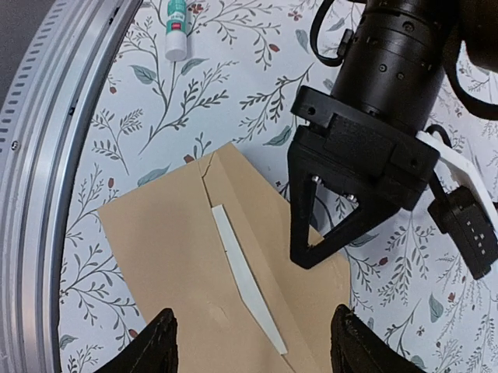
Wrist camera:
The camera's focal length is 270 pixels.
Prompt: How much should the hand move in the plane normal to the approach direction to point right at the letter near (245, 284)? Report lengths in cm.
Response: 0.4 centimeters to the left and 5.8 centimeters down.

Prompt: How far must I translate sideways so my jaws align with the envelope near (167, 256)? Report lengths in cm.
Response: 6.2 centimeters to the left.

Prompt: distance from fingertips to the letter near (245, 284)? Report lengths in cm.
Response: Around 9.5 centimeters.

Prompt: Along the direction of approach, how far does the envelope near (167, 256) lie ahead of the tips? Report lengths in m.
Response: Around 0.083 meters.

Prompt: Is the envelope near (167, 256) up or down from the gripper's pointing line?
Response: Down.

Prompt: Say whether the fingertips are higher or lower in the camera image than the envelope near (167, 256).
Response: Lower.

